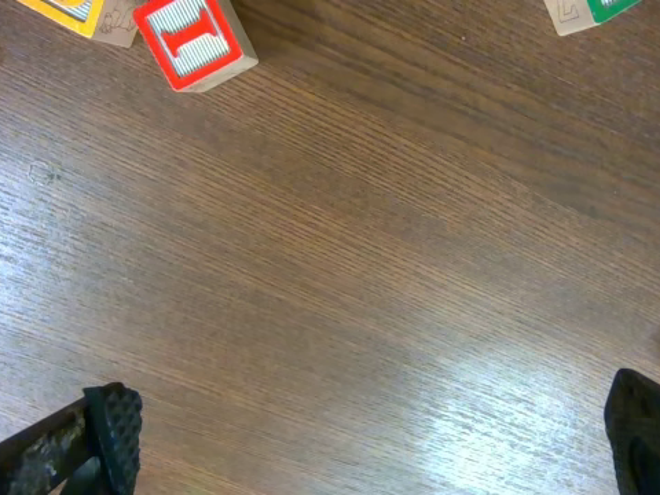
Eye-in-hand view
How far does the red-lettered cube sit from the gripper fingertips in inches? No need to be exact. Just the number. -> 6
